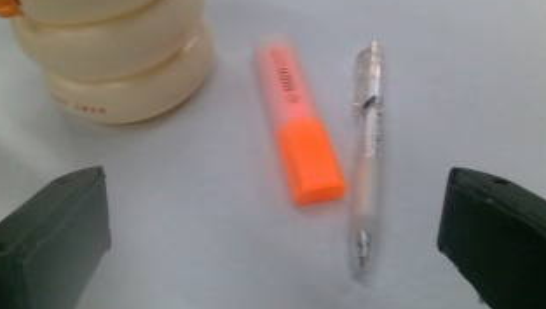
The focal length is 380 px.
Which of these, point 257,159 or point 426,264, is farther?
point 257,159

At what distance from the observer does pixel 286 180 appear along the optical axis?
18.5cm

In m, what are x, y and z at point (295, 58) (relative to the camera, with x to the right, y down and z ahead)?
(0.013, -0.057, 0.227)

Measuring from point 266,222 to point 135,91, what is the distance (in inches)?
3.68

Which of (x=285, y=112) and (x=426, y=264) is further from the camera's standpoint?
(x=285, y=112)

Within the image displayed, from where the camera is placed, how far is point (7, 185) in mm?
186

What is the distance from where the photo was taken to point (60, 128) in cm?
21.1

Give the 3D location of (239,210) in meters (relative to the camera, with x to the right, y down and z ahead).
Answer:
(-0.016, 0.026, 0.174)

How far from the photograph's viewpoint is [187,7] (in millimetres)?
183

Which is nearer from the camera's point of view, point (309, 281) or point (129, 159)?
point (309, 281)

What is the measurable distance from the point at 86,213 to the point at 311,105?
5.82 inches

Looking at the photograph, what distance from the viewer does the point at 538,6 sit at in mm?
265

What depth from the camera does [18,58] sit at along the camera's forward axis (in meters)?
0.256

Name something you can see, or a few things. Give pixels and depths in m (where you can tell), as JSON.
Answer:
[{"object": "pot", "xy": [107, 32], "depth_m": 0.163}, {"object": "clear pen", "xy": [365, 154]}, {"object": "orange highlighter", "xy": [300, 133], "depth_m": 0.185}]

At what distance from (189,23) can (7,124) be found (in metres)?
0.130

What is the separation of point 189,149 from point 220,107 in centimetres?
3.4

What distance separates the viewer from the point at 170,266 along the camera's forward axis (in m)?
0.158

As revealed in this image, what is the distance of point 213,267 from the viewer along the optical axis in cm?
15.7
